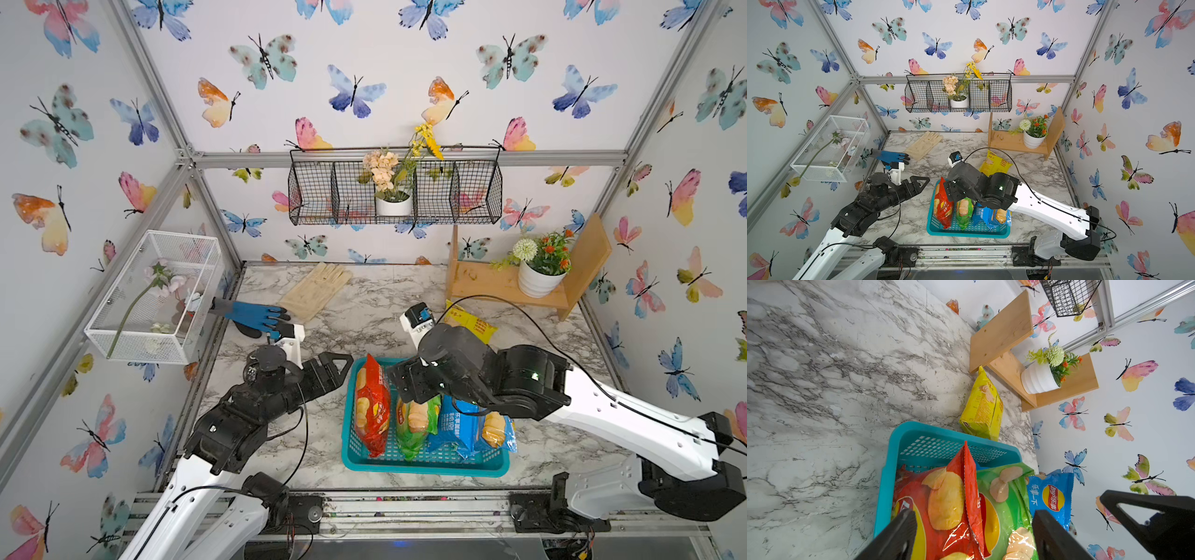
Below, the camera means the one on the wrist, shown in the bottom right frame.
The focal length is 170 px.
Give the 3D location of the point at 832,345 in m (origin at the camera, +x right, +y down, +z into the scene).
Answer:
(-0.234, -0.117, 0.286)

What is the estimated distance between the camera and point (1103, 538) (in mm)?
612

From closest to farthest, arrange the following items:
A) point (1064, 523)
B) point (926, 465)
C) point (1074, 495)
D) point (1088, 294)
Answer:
point (1064, 523) → point (926, 465) → point (1088, 294) → point (1074, 495)

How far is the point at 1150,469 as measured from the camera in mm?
558

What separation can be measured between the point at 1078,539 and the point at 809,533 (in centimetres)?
85.5

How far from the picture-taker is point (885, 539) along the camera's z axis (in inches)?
2.75

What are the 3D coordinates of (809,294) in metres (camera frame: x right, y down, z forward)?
(-0.266, -0.193, 0.282)

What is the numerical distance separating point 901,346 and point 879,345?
50mm

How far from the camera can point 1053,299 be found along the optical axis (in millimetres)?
445

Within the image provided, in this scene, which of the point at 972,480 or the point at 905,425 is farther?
the point at 905,425

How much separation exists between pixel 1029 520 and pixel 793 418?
359 mm

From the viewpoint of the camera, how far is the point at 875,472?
0.945 ft

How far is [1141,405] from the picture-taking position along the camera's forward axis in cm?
60.4

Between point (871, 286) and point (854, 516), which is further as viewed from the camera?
point (871, 286)

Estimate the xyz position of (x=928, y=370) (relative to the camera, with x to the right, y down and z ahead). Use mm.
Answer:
(-107, -119, 429)

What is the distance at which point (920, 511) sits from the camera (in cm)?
15.9

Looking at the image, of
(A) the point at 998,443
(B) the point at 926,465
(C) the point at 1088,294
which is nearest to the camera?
(B) the point at 926,465

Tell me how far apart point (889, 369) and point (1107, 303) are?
0.784 metres

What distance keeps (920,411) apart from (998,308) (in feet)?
1.557

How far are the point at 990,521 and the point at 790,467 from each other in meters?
0.266

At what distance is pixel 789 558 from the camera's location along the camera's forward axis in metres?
0.200

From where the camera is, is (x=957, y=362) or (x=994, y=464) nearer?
(x=994, y=464)

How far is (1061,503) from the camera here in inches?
11.12
